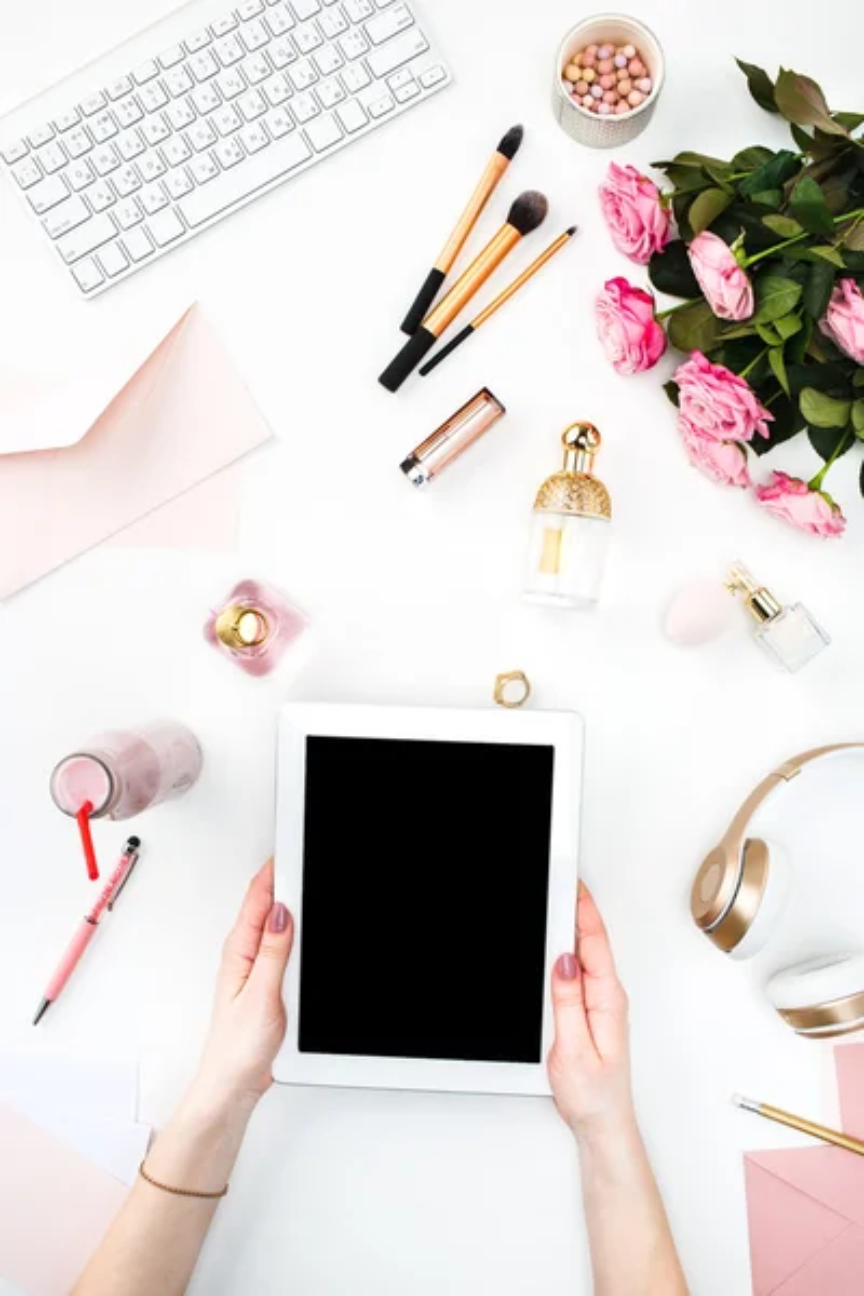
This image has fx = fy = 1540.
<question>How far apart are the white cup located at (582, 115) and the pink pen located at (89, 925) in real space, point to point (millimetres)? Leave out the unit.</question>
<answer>627</answer>
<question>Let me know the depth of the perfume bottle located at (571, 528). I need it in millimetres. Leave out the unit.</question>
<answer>1006</answer>
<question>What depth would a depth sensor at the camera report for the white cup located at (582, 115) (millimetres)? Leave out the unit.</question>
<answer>990</answer>
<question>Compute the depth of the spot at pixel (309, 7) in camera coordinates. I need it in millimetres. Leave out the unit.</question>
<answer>1009</answer>
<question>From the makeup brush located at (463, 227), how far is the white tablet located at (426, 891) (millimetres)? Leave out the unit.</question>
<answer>439</answer>
